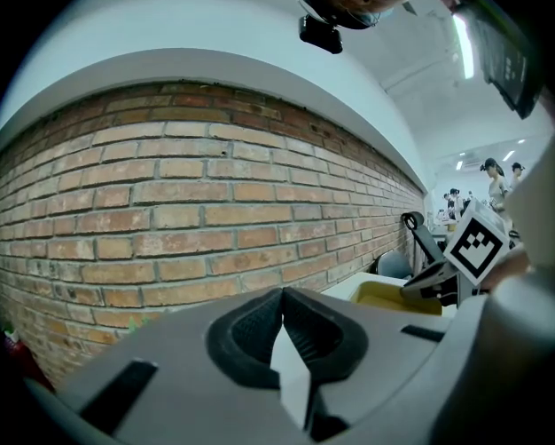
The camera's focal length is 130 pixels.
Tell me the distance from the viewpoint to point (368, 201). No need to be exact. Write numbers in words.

Twenty-four inches.

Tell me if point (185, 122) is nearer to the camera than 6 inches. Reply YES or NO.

NO.

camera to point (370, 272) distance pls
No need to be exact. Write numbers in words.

Twenty-three inches.

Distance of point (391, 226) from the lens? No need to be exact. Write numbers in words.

Twenty-nine inches.

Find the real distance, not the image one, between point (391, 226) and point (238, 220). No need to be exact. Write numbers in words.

Thirty-eight inches.

